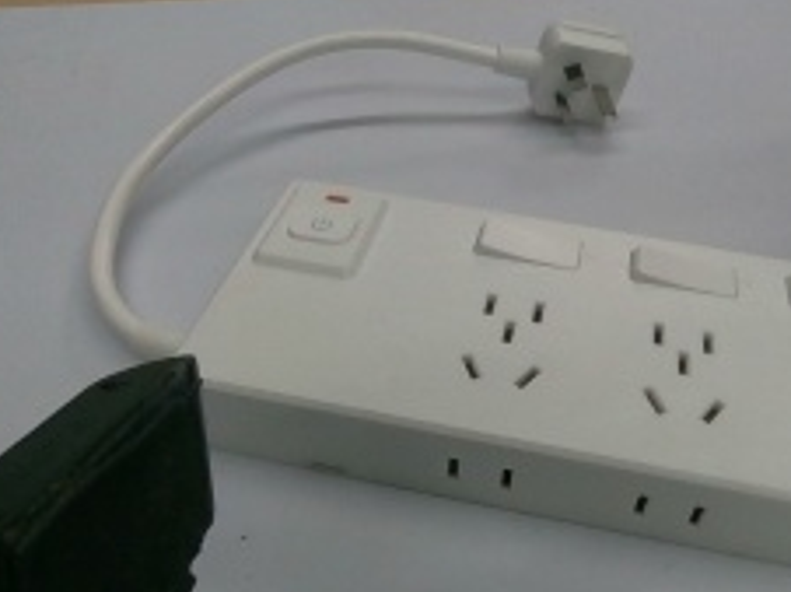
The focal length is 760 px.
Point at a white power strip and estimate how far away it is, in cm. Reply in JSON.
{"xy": [607, 380], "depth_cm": 18.5}
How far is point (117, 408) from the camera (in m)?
0.074
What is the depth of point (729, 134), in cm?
32.0
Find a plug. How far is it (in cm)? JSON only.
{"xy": [575, 68], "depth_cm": 29.6}
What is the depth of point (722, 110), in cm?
33.4
